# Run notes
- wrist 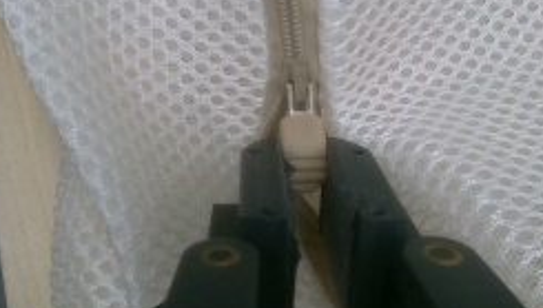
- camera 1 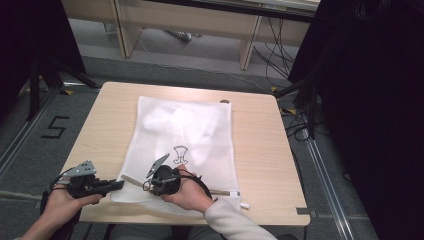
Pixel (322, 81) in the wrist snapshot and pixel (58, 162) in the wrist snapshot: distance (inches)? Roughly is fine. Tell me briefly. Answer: Just about 3 inches.
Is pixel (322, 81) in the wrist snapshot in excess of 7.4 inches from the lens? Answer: No.
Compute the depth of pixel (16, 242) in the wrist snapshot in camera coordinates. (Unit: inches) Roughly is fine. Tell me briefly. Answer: Maybe 5 inches.
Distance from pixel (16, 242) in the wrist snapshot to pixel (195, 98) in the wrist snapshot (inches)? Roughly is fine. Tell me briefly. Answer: Close to 3 inches.
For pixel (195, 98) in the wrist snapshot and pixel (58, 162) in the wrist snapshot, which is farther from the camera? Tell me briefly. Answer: Pixel (58, 162) in the wrist snapshot is deeper.
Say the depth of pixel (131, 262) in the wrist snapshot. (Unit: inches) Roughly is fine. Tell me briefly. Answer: Approximately 4 inches.
